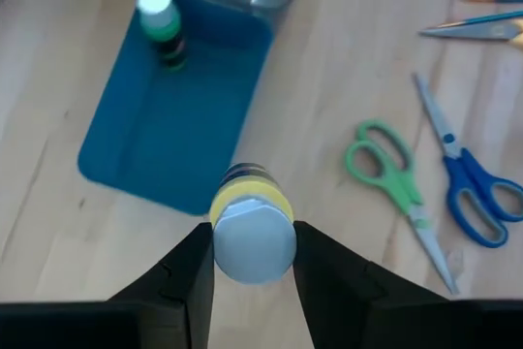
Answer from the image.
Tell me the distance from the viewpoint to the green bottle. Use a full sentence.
The z-distance from the camera to the green bottle is 265 millimeters.
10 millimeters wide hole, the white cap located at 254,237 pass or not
no
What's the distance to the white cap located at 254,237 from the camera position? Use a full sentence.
In this image, the depth of the white cap located at 254,237 is roughly 92 millimeters.
